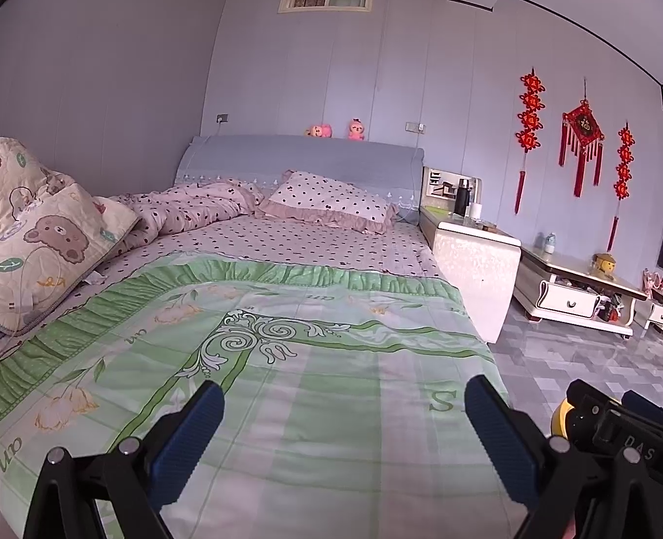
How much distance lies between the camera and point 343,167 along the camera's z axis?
6.903ft

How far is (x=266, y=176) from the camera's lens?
2.14 m

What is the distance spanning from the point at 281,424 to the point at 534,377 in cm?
141.3

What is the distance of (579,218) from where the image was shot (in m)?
2.09

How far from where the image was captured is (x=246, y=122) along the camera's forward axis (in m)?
2.43

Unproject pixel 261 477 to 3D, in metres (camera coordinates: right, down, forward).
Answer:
(-0.079, 0.221, 0.262)

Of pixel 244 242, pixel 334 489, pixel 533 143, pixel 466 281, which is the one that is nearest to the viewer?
pixel 334 489

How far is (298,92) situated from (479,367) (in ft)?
8.37

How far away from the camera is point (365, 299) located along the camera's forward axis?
749 millimetres

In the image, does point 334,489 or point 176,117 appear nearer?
point 334,489

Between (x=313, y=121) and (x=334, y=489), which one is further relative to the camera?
(x=313, y=121)

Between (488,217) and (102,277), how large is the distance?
2618 millimetres

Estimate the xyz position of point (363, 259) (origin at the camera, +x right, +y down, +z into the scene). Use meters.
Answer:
(0.118, -0.036, 1.122)

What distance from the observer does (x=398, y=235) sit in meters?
1.62

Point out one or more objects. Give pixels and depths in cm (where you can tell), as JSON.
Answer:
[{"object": "green bedspread", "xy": [295, 380], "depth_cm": 44.0}, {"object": "bear-print quilt", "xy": [20, 229]}]

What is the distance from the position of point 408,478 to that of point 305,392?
0.20 meters

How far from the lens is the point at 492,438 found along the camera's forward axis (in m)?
0.08

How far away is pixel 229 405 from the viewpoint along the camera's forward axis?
368 mm
